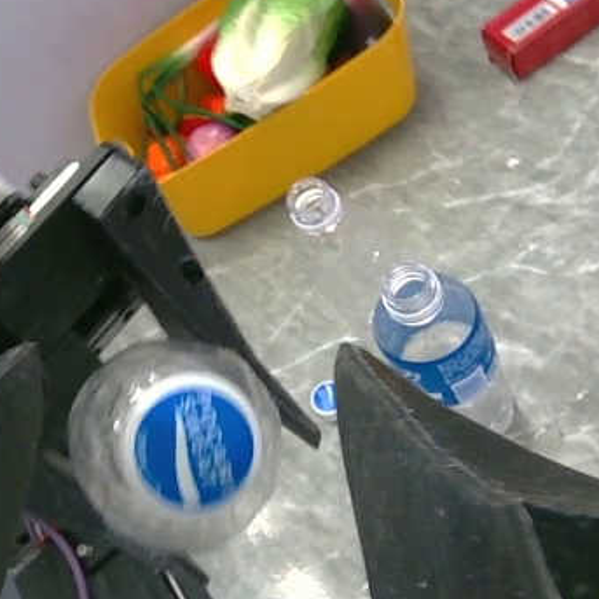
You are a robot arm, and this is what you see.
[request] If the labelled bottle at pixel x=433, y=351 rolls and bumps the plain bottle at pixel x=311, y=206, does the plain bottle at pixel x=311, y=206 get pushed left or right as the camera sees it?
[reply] Left.
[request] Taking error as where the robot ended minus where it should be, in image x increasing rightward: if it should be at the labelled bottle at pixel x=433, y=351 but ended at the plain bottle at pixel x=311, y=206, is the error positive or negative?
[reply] Negative.
